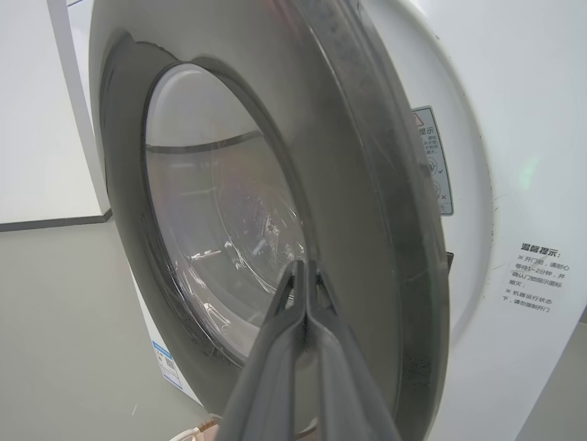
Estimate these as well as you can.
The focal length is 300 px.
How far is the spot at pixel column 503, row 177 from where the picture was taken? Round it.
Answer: approx. 21 centimetres
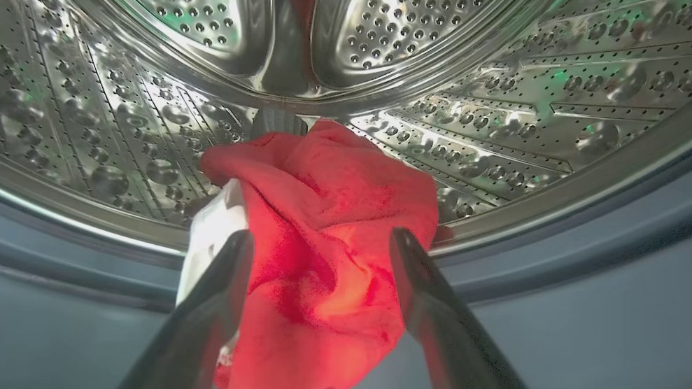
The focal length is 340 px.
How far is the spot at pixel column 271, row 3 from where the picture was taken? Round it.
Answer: approx. 35 centimetres
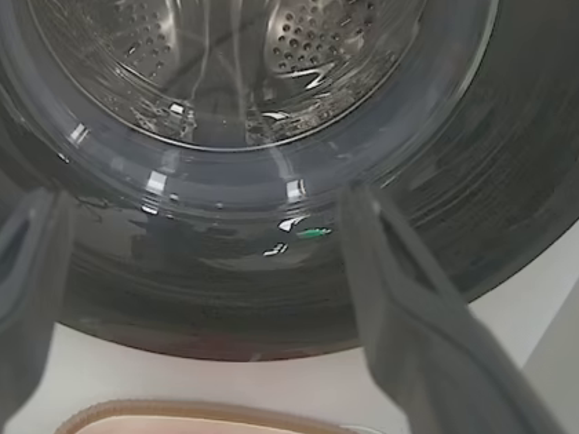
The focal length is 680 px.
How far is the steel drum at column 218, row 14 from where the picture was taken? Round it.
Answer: approx. 43 centimetres
